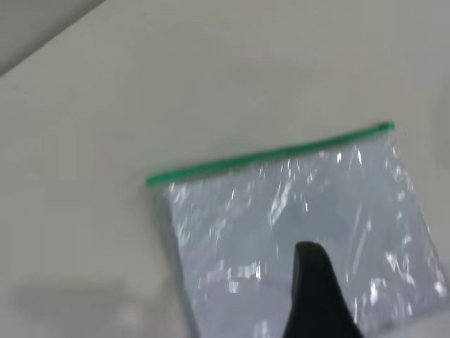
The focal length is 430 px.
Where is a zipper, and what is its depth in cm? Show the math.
Pixel: (266, 157)
Edges: (146, 182), (394, 126)
Size in pixels = √((394 − 146)² + (182 − 126)²) = 254 px
Real size ≈ 27.7 cm
Distance = focal length × real size / size in pixels = 430 × 27.7 / 254 = 46.9 cm
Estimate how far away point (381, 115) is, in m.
0.489
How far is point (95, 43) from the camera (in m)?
0.461
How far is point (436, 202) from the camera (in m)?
0.471
